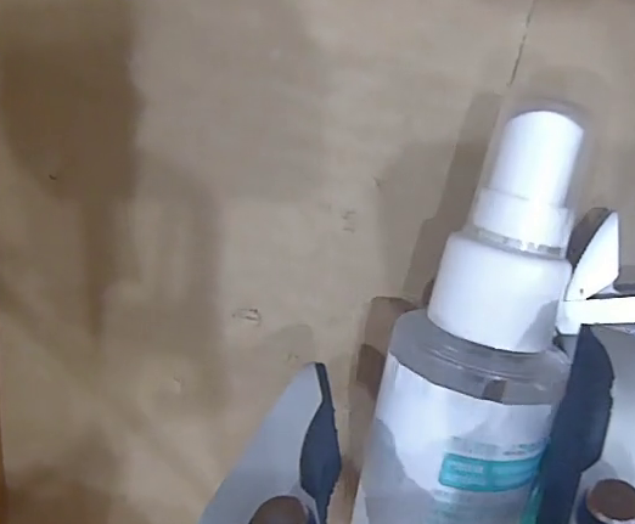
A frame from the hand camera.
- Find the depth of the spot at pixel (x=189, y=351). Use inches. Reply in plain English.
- The camera depth at the spot at pixel (x=189, y=351) is 6 inches.
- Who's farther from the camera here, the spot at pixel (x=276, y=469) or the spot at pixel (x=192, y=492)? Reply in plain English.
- Between the spot at pixel (x=276, y=469) and the spot at pixel (x=192, y=492), the one lying at greater depth is the spot at pixel (x=192, y=492).
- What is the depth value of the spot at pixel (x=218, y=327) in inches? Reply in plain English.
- Along the camera's viewing axis, the spot at pixel (x=218, y=327) is 6 inches out.
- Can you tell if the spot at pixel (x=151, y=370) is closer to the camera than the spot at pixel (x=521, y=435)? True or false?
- false
